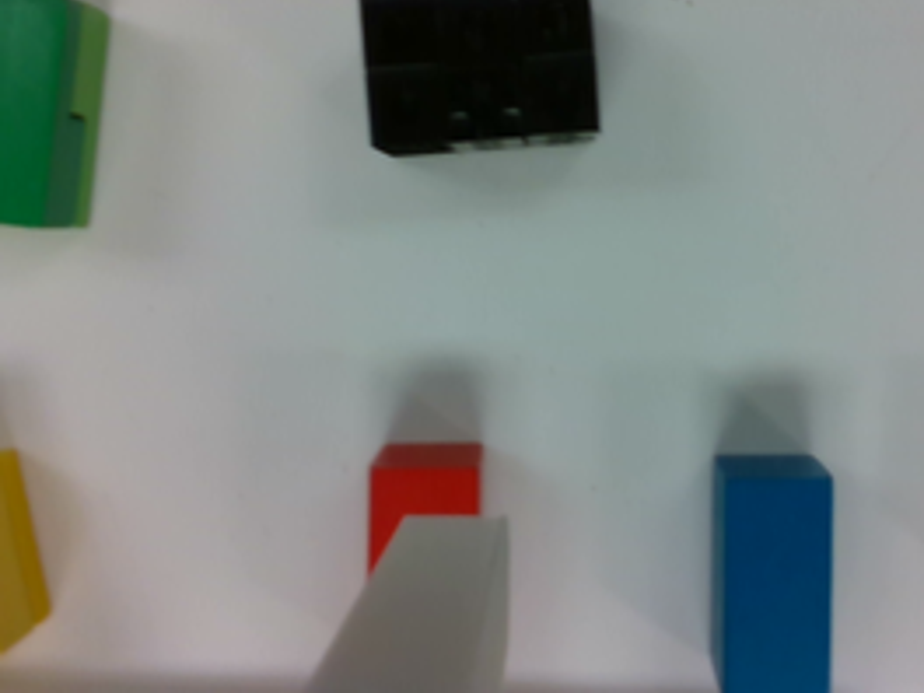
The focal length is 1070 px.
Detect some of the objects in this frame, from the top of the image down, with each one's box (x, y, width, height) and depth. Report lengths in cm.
red block: [368, 444, 115, 126], 26.6 cm
yellow block: [0, 448, 49, 203], 28.6 cm
blue block: [714, 455, 119, 238], 26.5 cm

